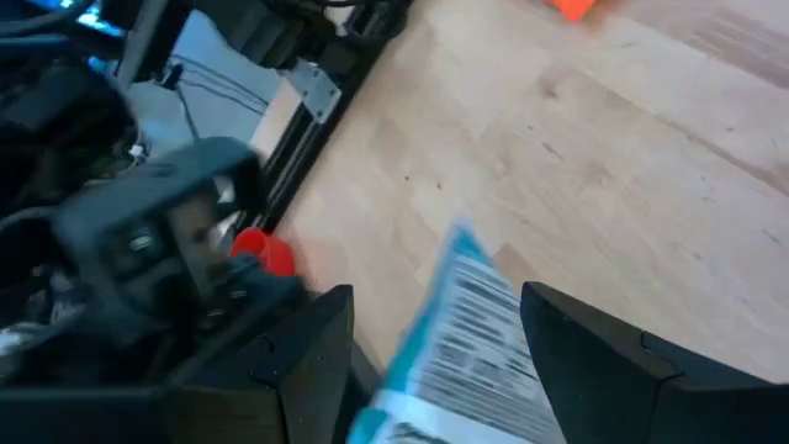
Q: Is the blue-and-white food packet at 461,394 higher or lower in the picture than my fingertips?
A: lower
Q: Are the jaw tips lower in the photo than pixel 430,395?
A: no
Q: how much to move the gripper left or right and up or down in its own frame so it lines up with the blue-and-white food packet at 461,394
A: 12 millimetres right and 46 millimetres down
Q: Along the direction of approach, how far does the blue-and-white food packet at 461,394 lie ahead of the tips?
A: 13 millimetres
